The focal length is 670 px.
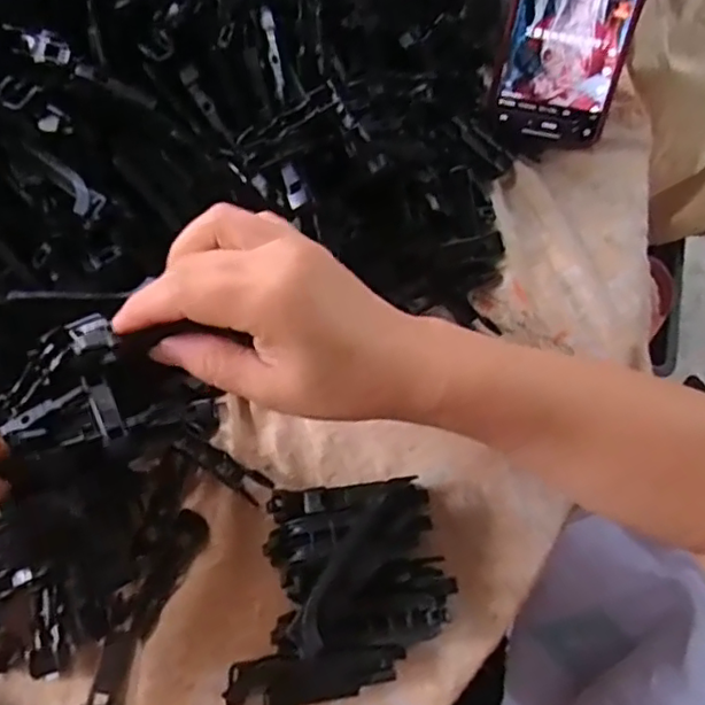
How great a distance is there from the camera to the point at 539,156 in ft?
1.400

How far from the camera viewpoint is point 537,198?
16.36 inches

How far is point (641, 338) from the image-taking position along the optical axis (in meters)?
0.385

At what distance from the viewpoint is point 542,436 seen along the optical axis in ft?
0.999

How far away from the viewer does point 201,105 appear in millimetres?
332

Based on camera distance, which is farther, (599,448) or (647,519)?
(647,519)

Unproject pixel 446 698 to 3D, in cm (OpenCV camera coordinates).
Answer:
(4.1, 15.0, 30.3)

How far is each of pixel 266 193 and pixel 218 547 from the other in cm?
17.3

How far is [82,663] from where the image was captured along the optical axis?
0.298m

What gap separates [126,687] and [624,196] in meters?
0.379

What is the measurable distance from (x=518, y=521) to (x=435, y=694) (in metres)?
0.088

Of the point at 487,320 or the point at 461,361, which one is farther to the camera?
the point at 487,320

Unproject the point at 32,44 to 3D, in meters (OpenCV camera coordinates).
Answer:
(-0.152, -0.146, 0.304)

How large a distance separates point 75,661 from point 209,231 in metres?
0.195

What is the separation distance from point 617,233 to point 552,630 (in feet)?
1.270

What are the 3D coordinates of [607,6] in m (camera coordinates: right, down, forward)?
(0.149, -0.202, 0.378)

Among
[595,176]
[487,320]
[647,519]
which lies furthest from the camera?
[595,176]

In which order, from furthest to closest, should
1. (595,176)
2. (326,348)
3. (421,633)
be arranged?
(595,176)
(421,633)
(326,348)

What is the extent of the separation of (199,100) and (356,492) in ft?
0.691

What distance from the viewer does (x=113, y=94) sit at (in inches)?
12.29

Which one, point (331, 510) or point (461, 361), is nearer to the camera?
point (461, 361)

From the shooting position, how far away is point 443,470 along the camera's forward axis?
0.346 m

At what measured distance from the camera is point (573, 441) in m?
0.303
